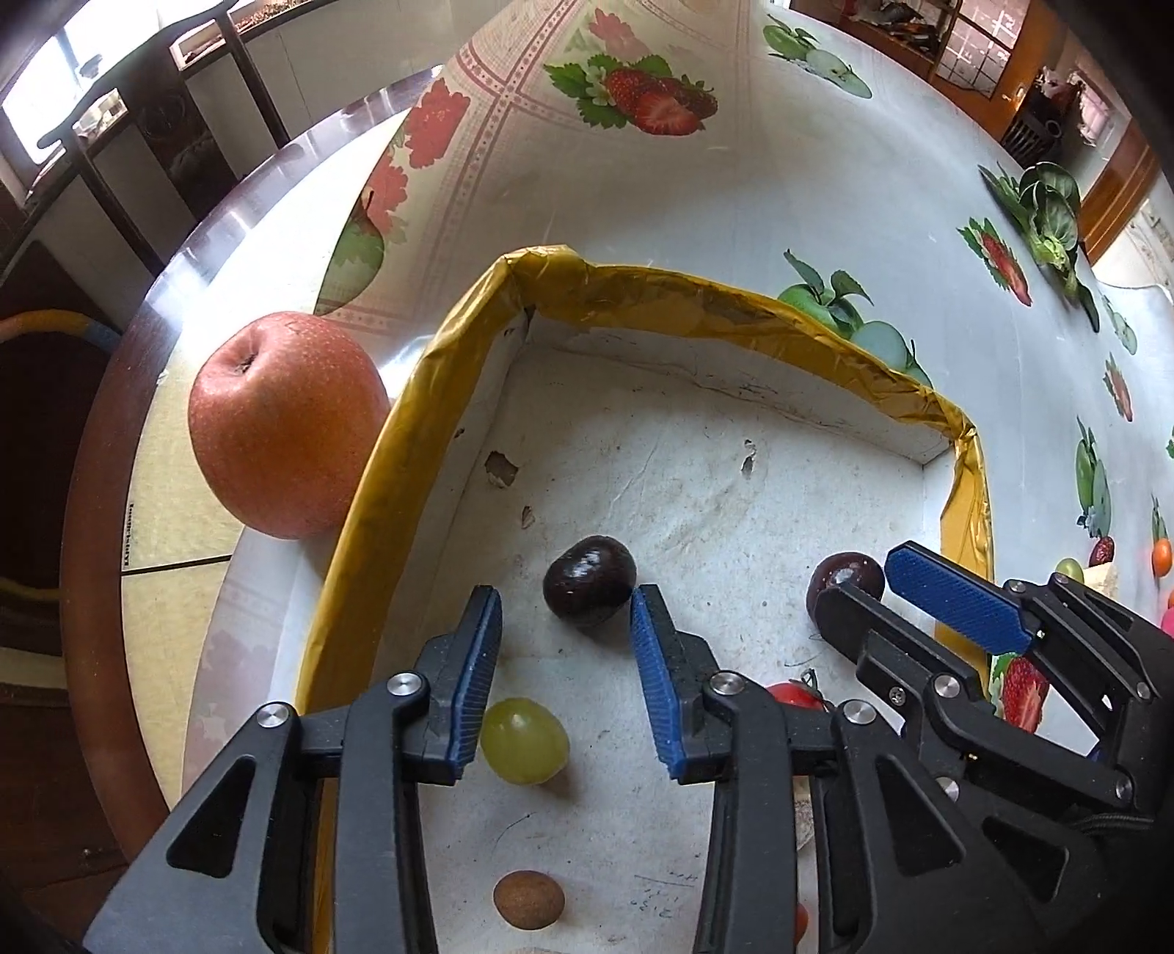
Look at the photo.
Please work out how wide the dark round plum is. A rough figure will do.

27 millimetres

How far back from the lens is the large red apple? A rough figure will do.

102 millimetres

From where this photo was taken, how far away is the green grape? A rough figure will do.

107 millimetres

